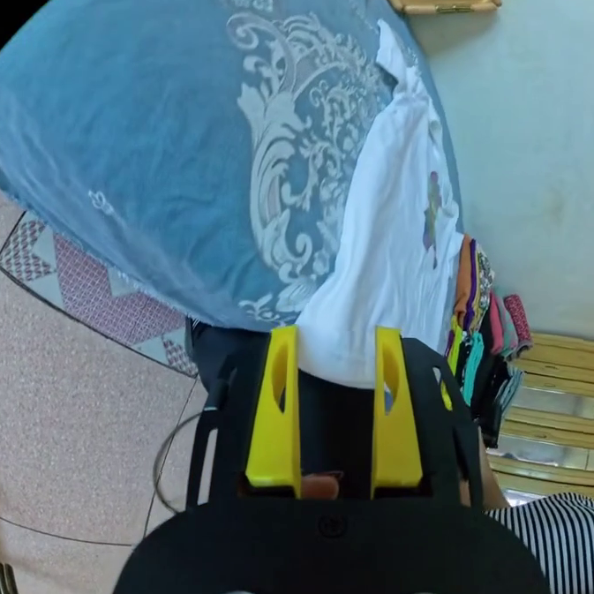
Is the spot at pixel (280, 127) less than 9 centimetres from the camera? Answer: nope
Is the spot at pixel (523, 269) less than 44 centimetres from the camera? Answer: nope
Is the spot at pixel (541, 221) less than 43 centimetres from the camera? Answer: nope
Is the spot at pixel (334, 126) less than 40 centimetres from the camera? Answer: yep
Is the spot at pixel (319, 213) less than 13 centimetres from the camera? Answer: nope
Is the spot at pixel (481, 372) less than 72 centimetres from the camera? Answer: nope
